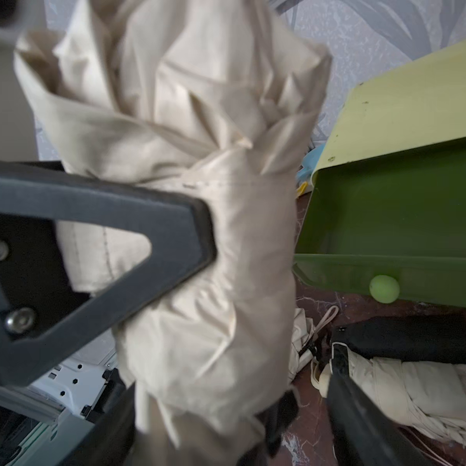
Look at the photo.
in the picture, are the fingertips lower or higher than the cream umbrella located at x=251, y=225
In the picture, the fingertips appear lower than the cream umbrella located at x=251, y=225.
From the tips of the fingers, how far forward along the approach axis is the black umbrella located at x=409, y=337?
Still 166 mm.
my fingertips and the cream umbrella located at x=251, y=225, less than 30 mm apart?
no
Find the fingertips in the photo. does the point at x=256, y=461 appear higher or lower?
In the photo, the point at x=256, y=461 appears lower than the fingertips.
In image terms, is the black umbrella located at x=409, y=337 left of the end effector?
no
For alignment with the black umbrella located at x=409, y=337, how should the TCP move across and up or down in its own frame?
Shift 198 mm right and 152 mm down.
